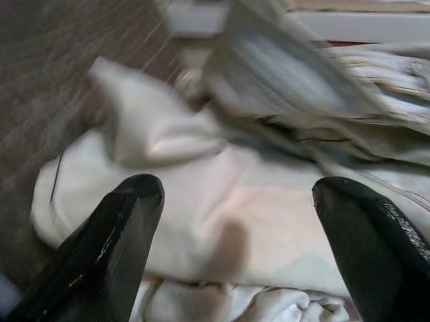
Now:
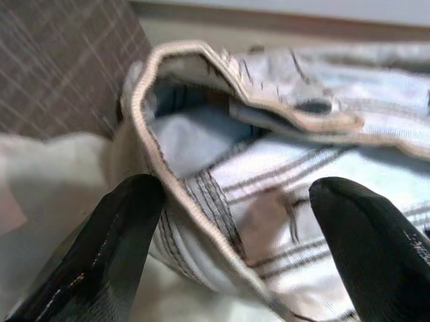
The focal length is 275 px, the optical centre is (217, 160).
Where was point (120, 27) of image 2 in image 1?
[156, 43]
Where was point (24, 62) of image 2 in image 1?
[99, 53]
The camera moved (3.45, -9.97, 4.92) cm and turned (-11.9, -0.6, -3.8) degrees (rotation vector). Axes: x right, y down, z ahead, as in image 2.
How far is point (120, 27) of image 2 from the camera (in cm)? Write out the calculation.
Match in image 1: (156, 43)
Lens distortion: small
Without the rotation = (156, 43) rotated by (11.9, 0.6, 3.8) degrees = (163, -36)
Parallax in y = -36 - 27 = -63 px
Pixels from centre = -36 - 160 = -196 px
Depth = (focal length * move down - pixels from centre * move ahead) / parallax = (275 * (-9.97) - (-196) * 4.92) / (-63) = (-2741.75 - (-964.32)) / (-63) = -1777.43 / (-63) = 28.2 cm
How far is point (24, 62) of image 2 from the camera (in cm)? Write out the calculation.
Match in image 1: (99, 53)
Lens distortion: small
Without the rotation = (99, 53) rotated by (11.9, 0.6, 3.8) degrees = (99, -28)
Parallax in y = -28 - 62 = -90 px
Pixels from centre = -28 - 160 = -188 px
Depth = (focal length * move down - pixels from centre * move ahead) / parallax = (275 * (-9.97) - (-188) * 4.92) / (-90) = (-2741.75 - (-924.96)) / (-90) = -1816.79 / (-90) = 20.2 cm
